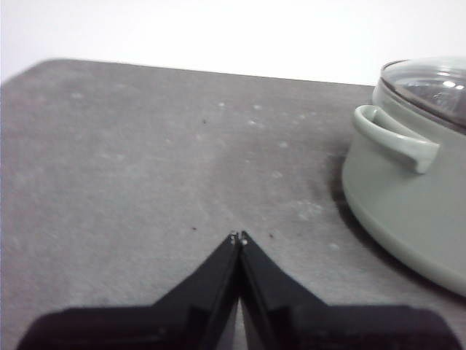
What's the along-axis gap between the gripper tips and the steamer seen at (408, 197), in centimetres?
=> 11.9 cm.
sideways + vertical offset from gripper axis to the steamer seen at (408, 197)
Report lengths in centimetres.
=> It's 13.1 cm to the right and 3.4 cm down in the gripper's frame.
